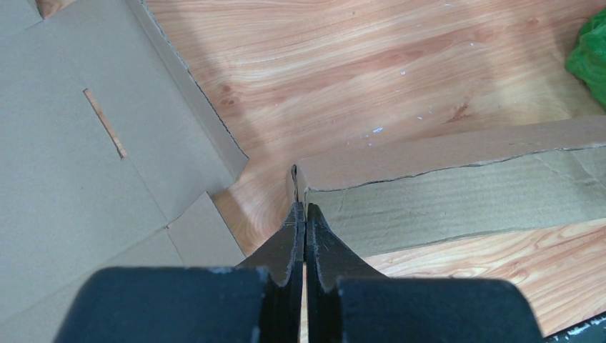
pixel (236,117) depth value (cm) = 24.3
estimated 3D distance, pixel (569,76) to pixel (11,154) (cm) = 46.0
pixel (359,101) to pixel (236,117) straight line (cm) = 10.0
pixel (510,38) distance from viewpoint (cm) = 27.0
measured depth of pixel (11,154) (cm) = 22.3
